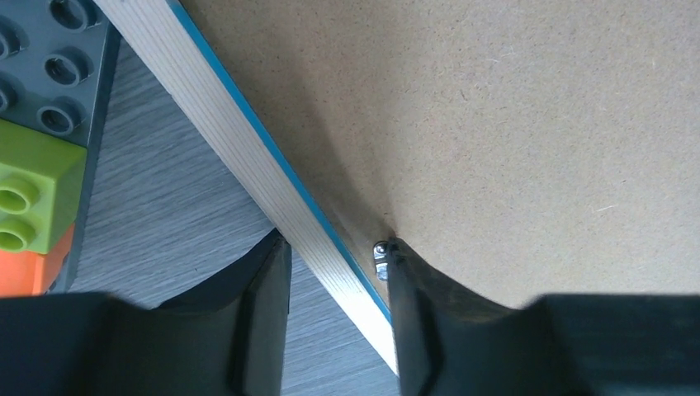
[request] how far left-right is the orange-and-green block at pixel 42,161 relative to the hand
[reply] About 86 millimetres left.
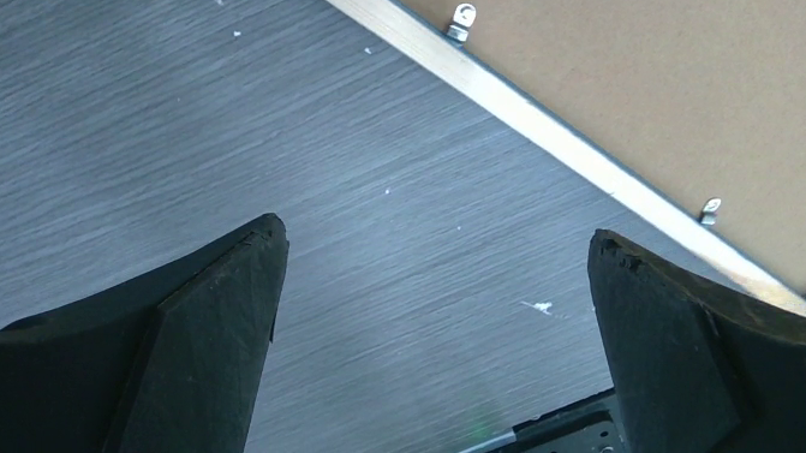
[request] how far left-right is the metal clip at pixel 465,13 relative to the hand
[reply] About 11 millimetres right.
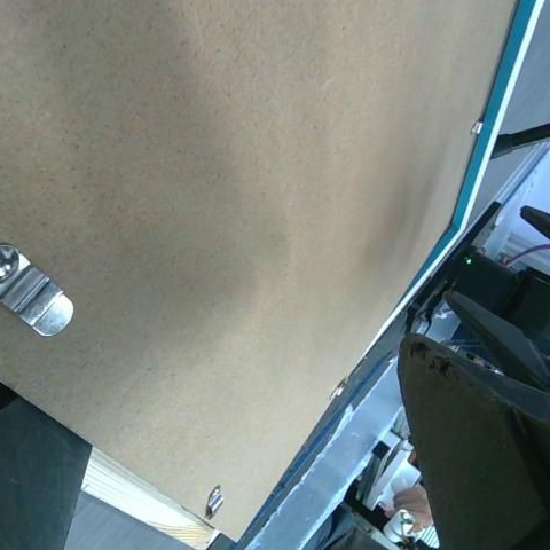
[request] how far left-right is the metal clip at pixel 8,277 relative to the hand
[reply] About 42 millimetres left.
